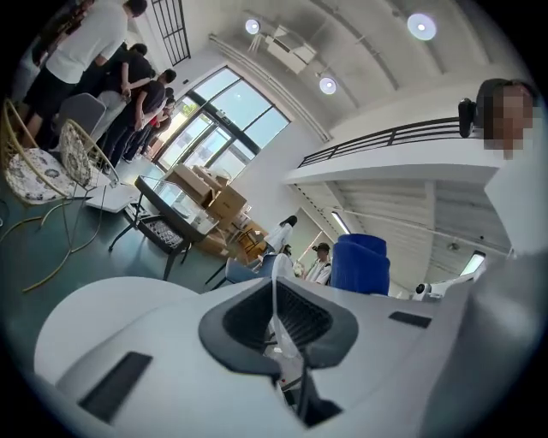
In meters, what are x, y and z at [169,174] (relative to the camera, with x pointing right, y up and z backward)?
(-2.026, 0.821, -2.081)

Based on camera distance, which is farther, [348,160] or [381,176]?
[348,160]

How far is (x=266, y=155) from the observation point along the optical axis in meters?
4.17

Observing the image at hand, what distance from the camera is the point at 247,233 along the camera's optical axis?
3940 millimetres

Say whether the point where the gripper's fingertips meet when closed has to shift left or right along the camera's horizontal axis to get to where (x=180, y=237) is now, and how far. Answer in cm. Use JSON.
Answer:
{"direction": "left", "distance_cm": 91.5}

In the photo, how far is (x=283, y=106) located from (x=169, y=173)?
4.44 m

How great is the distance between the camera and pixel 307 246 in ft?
17.45

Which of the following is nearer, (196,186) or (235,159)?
(196,186)

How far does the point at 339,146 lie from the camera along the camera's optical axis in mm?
2916

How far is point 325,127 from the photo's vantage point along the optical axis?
4.13 metres

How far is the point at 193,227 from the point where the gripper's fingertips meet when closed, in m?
0.81

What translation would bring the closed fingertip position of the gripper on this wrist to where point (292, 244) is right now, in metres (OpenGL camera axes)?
(0.791, -1.050, -4.924)

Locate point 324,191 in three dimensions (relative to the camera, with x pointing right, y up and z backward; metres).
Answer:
(1.455, 0.704, -3.393)

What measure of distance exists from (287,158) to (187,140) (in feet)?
11.54

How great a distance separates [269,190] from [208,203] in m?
2.20

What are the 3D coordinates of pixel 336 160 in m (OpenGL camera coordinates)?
(1.228, 1.085, -2.229)

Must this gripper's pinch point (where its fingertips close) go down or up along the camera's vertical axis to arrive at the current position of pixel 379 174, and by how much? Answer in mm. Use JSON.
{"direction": "up", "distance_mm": 608}

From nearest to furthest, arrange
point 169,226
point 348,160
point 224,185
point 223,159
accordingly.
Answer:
1. point 169,226
2. point 348,160
3. point 224,185
4. point 223,159

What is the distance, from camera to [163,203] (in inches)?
26.50

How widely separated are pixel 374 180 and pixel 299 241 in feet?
12.27

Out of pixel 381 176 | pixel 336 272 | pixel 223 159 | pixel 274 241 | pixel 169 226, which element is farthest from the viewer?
pixel 223 159

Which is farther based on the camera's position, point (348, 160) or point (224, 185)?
point (224, 185)

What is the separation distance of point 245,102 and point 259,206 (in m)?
3.94

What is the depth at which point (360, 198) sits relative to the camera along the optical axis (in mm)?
2515

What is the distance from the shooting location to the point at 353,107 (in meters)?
3.20

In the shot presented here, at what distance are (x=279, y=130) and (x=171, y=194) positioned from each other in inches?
188.20

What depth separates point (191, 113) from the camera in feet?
10.68
